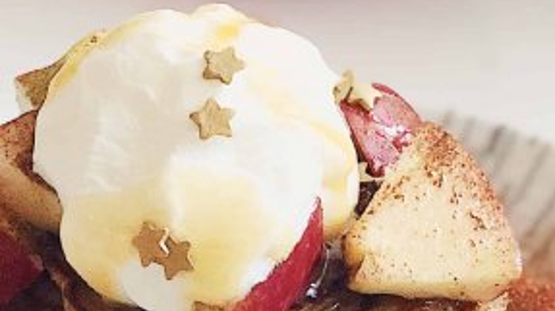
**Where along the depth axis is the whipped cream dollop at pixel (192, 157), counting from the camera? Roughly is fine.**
about 46 centimetres

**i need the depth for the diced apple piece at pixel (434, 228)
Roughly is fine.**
about 48 centimetres

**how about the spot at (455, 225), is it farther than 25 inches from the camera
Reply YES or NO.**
NO

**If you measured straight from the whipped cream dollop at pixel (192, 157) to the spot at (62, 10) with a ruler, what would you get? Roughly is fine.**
about 21 centimetres

